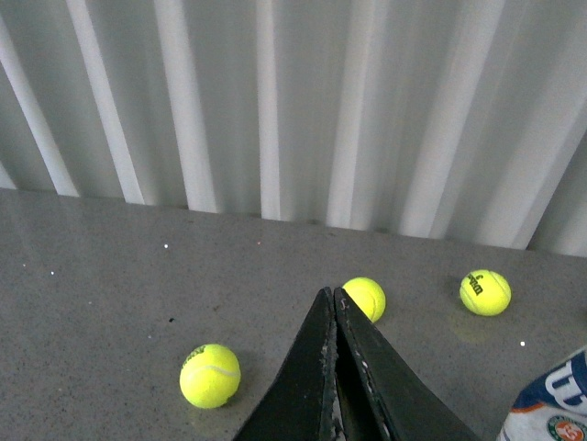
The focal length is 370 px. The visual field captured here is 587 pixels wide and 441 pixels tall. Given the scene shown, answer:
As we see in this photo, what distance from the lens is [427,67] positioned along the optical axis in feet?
1.810

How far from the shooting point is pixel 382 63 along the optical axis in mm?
547

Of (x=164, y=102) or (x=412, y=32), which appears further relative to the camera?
(x=164, y=102)

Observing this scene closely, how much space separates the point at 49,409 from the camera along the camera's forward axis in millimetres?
407

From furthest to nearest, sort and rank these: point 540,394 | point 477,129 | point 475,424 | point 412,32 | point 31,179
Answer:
point 31,179
point 477,129
point 412,32
point 475,424
point 540,394

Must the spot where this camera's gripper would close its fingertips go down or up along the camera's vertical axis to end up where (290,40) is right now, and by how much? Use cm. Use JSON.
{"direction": "up", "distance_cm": 29.9}

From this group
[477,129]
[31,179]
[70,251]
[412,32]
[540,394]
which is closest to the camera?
[540,394]

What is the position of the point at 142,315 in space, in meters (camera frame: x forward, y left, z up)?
(0.526, 0.217, -0.129)

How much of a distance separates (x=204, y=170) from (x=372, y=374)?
26.44 inches

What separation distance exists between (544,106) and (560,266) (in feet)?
0.985

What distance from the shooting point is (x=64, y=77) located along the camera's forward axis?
657 millimetres

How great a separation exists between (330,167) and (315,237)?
0.139 meters

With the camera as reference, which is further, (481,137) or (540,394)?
(481,137)

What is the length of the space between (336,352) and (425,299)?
548mm

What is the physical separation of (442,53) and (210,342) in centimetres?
52.9

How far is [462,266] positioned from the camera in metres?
0.654

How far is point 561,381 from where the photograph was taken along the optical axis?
0.266 meters

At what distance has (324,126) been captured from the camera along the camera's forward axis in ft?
2.036

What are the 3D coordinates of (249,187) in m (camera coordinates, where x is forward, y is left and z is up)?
(0.716, 0.084, 0.075)

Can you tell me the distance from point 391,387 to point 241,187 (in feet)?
2.215

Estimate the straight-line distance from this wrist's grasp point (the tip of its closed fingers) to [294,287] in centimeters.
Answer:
49.3

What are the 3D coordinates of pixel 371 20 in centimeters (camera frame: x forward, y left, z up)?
(50.9, -11.1, 28.7)

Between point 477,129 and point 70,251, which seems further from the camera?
point 70,251

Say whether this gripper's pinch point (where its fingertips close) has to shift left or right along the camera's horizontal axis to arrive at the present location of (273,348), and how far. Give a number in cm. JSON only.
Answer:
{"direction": "left", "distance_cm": 3.4}

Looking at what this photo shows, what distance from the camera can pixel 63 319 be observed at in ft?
1.689

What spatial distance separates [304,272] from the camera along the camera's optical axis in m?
0.621

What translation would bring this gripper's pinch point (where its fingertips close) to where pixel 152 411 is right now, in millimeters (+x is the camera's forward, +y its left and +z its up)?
(308, 167, -187)
